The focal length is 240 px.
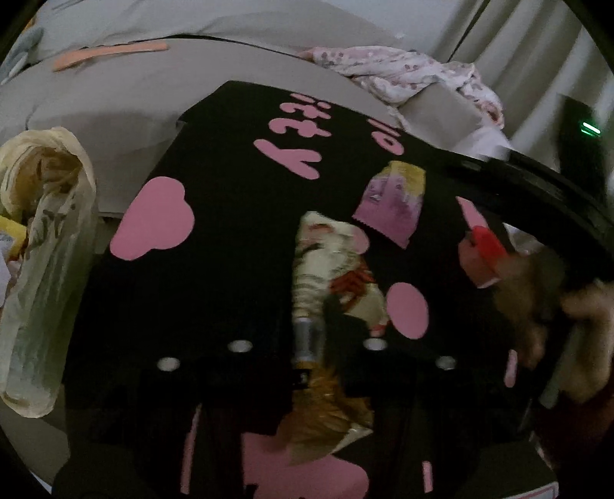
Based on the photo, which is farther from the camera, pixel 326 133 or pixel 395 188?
pixel 326 133

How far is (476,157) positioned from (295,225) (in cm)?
53.1

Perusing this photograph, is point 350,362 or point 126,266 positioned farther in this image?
point 126,266

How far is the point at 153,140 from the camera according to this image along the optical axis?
1.072 ft

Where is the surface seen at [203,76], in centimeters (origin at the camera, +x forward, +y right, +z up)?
(36.0, -20.8, 34.6)

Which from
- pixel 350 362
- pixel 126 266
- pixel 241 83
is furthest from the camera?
pixel 241 83

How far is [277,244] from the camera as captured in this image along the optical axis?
0.512 ft

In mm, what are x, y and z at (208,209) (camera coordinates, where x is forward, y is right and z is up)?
(154, -67, 25)

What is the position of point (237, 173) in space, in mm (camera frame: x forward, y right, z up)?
(182, -55, 59)

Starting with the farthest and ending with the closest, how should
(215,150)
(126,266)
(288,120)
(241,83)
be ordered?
(241,83) > (288,120) > (215,150) > (126,266)

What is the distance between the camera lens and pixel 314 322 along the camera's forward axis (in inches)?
4.45

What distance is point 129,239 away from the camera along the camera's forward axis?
12.2 cm

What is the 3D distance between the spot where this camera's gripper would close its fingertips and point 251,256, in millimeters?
45

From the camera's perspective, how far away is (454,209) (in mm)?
276

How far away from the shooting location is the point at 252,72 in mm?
424

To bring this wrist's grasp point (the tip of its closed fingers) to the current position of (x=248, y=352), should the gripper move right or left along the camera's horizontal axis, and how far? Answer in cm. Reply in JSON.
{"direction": "left", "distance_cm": 2.1}

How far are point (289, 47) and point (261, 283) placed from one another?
0.913 meters

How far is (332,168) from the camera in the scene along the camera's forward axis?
0.744 ft

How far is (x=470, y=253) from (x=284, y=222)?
0.188 metres

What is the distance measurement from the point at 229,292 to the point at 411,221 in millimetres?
161

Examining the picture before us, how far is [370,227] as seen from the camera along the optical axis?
0.635 feet

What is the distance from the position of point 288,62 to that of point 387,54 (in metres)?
0.383

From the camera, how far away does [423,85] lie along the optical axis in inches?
22.29

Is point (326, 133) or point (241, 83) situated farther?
point (241, 83)

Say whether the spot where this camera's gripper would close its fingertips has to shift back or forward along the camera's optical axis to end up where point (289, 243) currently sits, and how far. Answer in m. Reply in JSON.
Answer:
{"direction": "forward", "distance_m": 0.029}

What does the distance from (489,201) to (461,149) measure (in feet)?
1.235

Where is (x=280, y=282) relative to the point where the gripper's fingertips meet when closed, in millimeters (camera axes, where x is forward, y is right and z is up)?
(11, -14, 12)
